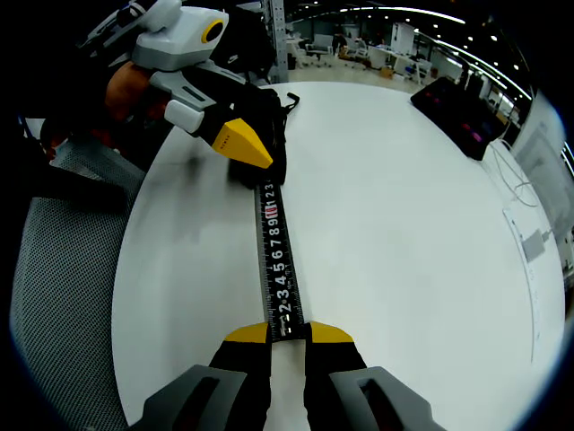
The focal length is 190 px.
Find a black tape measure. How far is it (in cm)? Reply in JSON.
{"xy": [282, 300], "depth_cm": 11.3}
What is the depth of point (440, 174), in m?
0.195
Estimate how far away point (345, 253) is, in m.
0.153
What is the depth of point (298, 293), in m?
0.117
